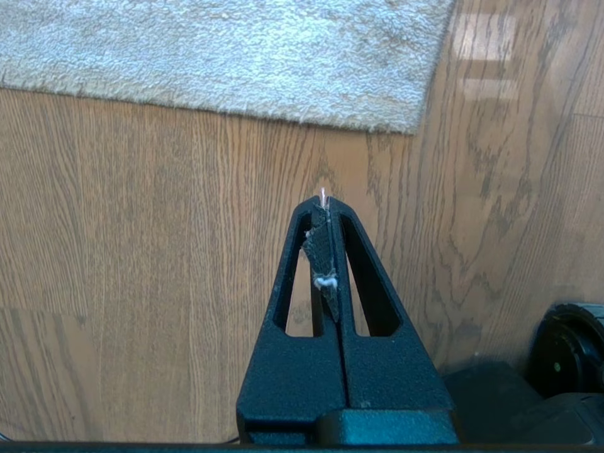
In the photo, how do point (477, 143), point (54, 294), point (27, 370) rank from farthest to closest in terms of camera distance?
point (27, 370)
point (54, 294)
point (477, 143)

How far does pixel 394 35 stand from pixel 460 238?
0.24 metres

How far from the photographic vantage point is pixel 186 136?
43.1cm

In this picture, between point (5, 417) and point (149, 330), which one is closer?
point (149, 330)

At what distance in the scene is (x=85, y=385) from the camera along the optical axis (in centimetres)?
57.3

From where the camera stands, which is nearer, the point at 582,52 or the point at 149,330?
the point at 582,52

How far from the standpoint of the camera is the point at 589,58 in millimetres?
405

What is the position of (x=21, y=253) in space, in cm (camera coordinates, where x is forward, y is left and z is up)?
(49.0, 34.5, -3.4)

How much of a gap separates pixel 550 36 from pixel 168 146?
0.39 m

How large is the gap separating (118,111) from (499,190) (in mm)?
417

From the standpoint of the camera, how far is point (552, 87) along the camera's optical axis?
41.4 cm

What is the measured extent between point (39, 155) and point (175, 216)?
16.0 cm

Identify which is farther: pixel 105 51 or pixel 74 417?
pixel 74 417

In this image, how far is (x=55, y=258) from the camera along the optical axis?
49.1 cm

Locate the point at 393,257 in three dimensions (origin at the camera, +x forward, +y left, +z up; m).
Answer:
(0.490, -0.108, -0.037)

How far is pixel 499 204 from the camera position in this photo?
464 millimetres

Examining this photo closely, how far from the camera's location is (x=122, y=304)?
0.52 m

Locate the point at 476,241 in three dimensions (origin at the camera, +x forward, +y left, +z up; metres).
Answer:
(0.482, -0.203, -0.018)

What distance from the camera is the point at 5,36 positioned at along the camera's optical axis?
38.5 centimetres

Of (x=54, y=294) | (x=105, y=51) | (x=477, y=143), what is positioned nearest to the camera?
(x=105, y=51)

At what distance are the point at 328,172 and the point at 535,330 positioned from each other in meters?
0.34

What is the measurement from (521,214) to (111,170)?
0.46 m

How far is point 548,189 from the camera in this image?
457 millimetres
